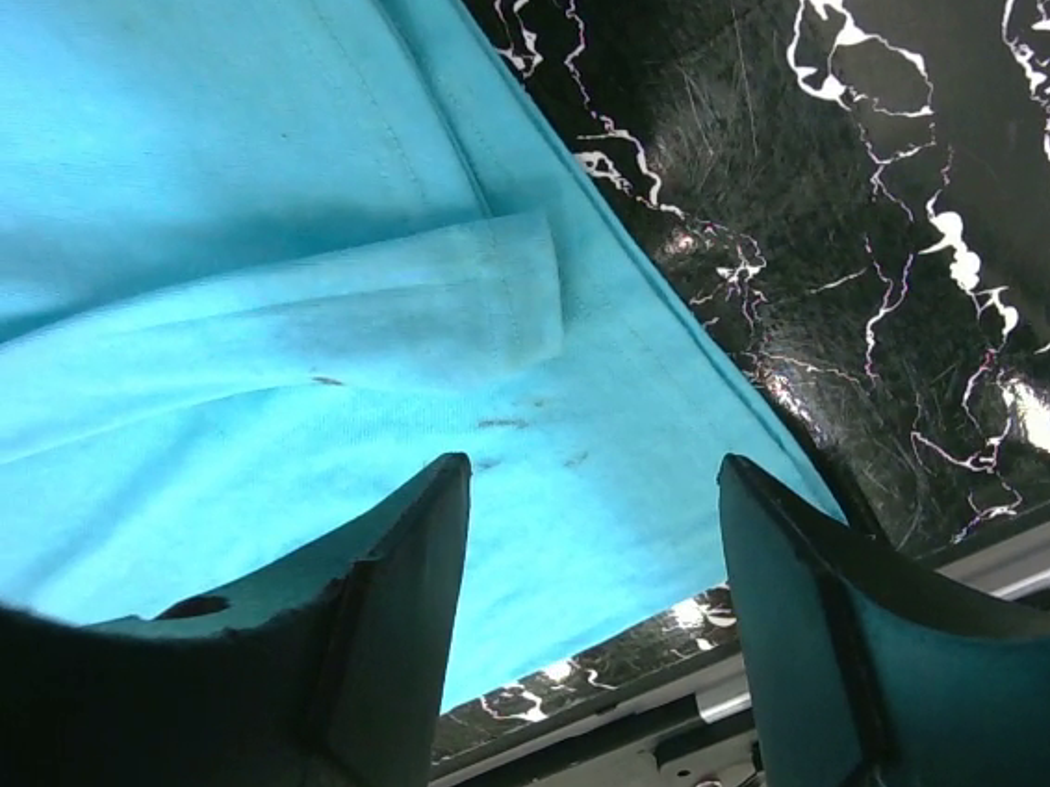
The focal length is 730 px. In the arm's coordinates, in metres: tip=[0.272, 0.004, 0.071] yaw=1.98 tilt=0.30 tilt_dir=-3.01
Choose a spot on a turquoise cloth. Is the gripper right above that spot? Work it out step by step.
Turquoise cloth: pixel (282, 184)
Going straight down, the gripper lands at: (575, 325)
Gap right in the image ≈ -0.069 m
Gap up in the image ≈ 0.043 m
Image right, in the arm's axes = (cos(yaw), sin(yaw)) = (cos(1.98), sin(1.98)) = (-0.398, 0.917)
Image up, in the arm's axes = (-sin(yaw), cos(yaw)) = (-0.917, -0.398)
Move = gap right * image right + gap up * image up = -0.069 * (-0.398, 0.917) + 0.043 * (-0.917, -0.398) = (-0.012, -0.080) m
Target = tip + move = (0.272, 0.004) + (-0.012, -0.080) = (0.260, -0.076) m
Length of the move = sqrt((-0.012)^2 + (-0.080)^2) = 0.081 m
Lined up (within 0.02 m)? 0.081 >= 0.02, so no
